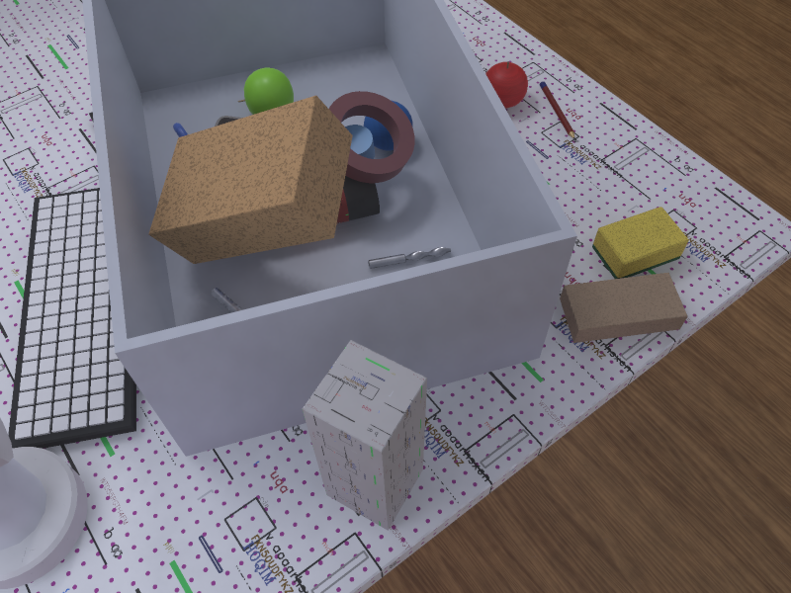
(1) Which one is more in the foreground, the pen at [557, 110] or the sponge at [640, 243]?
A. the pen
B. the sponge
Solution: B
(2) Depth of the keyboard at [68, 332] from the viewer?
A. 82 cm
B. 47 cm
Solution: A
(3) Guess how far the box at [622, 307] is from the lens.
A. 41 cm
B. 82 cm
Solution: B
